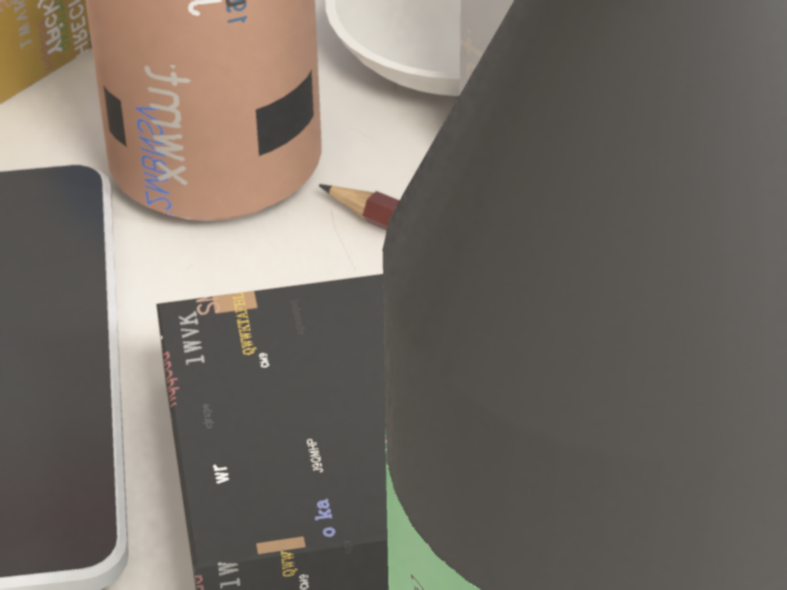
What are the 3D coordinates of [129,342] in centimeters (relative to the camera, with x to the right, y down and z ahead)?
(-7.0, 1.3, 54.0)

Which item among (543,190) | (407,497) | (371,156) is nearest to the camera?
(543,190)

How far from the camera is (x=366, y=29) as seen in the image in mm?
634

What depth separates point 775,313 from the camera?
0.809ft

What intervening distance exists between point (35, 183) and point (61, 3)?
0.236 ft

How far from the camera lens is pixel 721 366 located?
247mm

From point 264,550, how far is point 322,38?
24.1cm

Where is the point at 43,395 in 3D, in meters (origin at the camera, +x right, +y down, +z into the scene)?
(-0.089, 0.026, 0.513)

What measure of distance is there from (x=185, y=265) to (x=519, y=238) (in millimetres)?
321

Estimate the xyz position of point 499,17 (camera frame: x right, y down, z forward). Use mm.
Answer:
(28, -73, 535)

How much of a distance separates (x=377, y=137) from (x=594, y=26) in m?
0.368

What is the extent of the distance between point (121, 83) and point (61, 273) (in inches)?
2.12

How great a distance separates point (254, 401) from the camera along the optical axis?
482 millimetres

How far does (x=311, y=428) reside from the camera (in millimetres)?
475

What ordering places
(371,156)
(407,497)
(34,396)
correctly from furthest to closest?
1. (371,156)
2. (34,396)
3. (407,497)

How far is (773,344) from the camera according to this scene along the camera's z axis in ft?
0.813

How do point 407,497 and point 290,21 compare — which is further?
point 290,21

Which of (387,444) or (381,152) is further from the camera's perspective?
(381,152)

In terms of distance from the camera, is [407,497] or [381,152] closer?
[407,497]

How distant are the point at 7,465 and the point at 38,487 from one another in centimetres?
1.2

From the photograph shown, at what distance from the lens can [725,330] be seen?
246 millimetres

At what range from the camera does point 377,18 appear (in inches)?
25.19

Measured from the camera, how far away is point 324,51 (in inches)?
25.14
